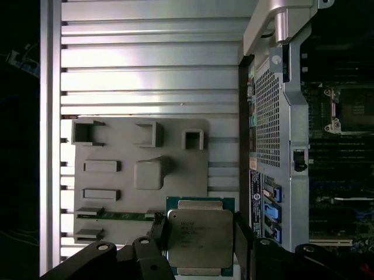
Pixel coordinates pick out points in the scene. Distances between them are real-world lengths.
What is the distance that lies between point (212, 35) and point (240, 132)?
0.17m

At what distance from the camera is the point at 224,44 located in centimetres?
37.5

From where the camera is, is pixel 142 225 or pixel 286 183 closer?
pixel 286 183

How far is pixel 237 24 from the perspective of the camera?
1.226 feet

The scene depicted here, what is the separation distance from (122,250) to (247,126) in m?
0.29

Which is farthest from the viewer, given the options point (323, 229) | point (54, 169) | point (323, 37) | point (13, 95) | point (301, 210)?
point (13, 95)

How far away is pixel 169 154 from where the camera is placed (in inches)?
14.73

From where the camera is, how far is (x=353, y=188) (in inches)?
12.69

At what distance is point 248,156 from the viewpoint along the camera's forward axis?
14.04 inches

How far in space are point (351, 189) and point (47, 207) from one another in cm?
47.2

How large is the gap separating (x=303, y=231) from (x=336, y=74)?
26.5cm

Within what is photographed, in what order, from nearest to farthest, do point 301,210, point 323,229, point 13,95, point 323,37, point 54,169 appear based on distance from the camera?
1. point 301,210
2. point 323,37
3. point 323,229
4. point 54,169
5. point 13,95

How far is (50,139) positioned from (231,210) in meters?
0.36

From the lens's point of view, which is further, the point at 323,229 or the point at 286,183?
the point at 323,229

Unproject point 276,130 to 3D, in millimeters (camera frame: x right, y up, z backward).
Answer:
(95, 15, -240)

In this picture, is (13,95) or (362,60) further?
(13,95)

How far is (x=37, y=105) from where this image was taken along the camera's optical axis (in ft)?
4.02

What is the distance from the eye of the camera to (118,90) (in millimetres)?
385

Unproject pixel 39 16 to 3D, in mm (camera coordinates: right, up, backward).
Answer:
(-777, 680, -1215)

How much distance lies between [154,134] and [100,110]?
0.12 m

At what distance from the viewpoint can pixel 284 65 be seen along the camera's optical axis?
22.2 centimetres

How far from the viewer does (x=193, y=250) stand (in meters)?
0.15

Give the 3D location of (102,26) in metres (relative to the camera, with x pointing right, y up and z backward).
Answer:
(-0.141, 0.200, -0.387)
